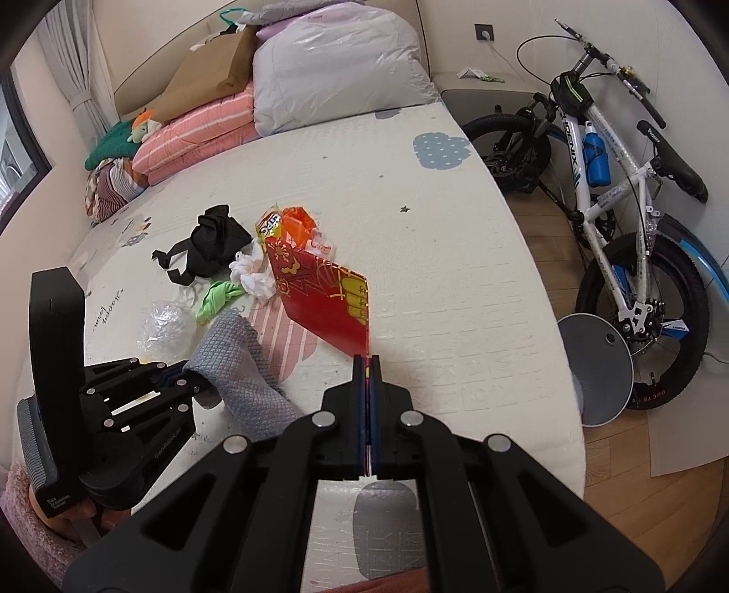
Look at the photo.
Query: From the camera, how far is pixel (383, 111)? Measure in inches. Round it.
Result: The range from the camera to pixel (383, 111) is 25 inches.
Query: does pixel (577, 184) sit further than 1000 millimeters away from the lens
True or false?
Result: False
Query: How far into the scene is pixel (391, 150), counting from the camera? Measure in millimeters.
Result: The distance between the lens and pixel (391, 150) is 476 millimeters.
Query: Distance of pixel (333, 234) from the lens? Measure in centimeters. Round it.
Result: Measured from the camera, pixel (333, 234) is 36 centimeters away.
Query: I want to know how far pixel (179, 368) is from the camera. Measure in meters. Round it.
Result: The camera is separated from pixel (179, 368) by 0.17 meters.
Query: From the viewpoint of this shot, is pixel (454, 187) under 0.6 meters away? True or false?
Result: True
